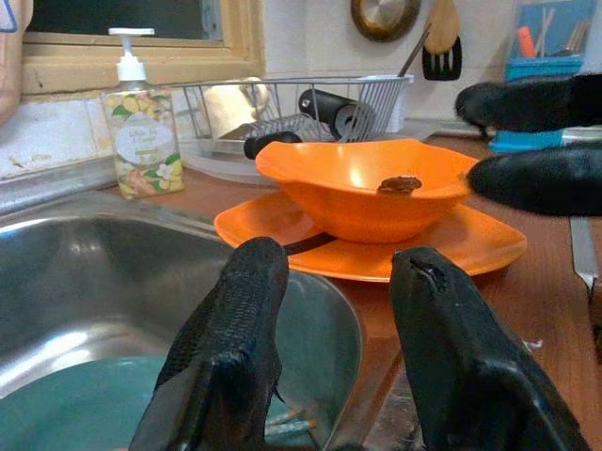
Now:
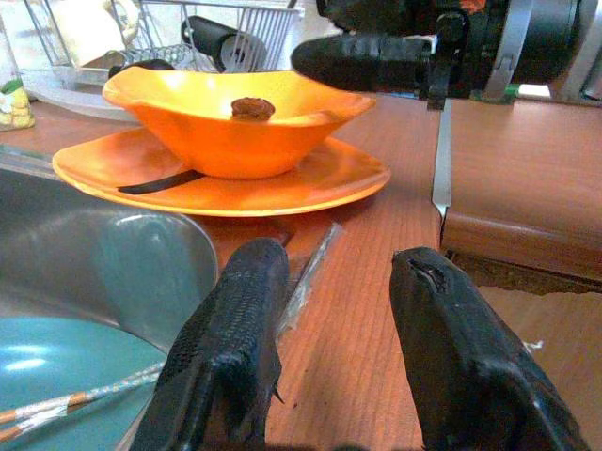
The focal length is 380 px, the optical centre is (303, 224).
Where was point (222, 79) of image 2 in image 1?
[349, 149]
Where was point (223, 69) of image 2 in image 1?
[338, 135]
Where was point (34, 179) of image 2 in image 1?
[189, 237]
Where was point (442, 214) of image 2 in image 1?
[589, 285]
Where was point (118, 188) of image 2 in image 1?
hidden
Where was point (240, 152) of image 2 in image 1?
[378, 221]
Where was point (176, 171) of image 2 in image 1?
[311, 234]
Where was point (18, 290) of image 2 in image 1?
[161, 331]
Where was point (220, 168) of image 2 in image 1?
[355, 234]
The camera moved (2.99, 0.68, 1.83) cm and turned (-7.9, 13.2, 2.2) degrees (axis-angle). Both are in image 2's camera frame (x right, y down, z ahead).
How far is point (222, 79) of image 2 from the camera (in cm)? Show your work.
In image 1: (349, 149)
Lens distortion: small
With the camera's turn undone = (349, 149) rotated by (7.9, -13.2, -2.2) degrees = (257, 92)
Disparity in x = 257 - 222 = 35 px
Pixels from centre = 257 - 303 = -46 px
Depth = (focal length * move right - pixels from centre * move ahead) / disparity = (380 * 2.99 - (-46) * 1.83) / 35 = (1136.2 - (-84.18)) / 35 = 1220.38 / 35 = 34.9 cm
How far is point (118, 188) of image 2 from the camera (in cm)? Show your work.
In image 1: hidden, so can't triangulate
Depth: about 23.6 cm
